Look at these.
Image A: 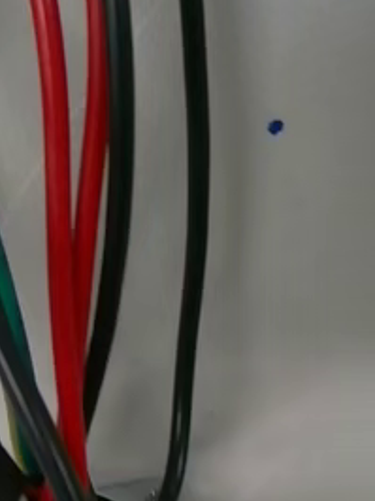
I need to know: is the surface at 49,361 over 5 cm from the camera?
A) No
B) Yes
B
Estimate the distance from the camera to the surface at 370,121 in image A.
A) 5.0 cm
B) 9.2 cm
B
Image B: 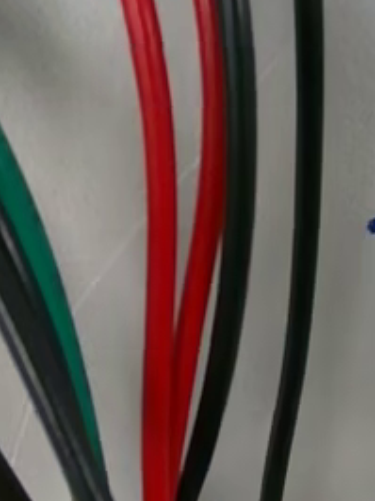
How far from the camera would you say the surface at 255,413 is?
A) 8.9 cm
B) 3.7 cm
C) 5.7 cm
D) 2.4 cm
A
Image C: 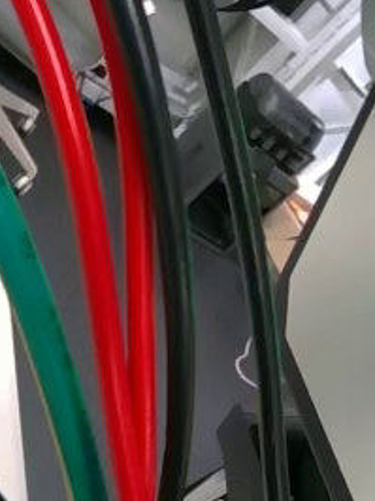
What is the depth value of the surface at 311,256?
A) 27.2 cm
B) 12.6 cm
A
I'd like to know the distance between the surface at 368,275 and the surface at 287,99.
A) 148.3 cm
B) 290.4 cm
B
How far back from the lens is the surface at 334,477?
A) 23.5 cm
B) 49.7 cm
A
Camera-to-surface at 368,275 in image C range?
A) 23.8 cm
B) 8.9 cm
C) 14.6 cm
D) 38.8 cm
A
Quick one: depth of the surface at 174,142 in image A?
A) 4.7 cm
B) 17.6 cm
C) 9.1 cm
C
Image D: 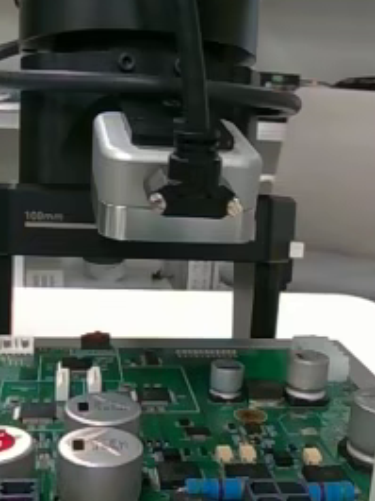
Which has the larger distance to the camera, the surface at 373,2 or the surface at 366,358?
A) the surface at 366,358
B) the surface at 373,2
B
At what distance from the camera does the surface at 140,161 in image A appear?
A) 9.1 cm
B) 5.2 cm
A
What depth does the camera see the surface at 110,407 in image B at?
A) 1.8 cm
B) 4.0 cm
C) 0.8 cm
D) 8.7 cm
D
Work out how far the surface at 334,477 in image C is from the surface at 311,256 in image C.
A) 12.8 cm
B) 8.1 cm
B
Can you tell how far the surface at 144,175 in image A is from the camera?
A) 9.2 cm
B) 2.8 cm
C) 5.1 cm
A
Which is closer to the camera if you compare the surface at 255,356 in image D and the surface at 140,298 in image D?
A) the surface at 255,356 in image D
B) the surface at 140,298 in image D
A
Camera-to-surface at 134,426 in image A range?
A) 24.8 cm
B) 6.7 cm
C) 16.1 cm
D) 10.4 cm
D
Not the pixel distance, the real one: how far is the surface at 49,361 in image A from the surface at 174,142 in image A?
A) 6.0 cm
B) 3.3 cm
B
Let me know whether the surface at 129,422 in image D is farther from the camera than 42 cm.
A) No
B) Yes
A
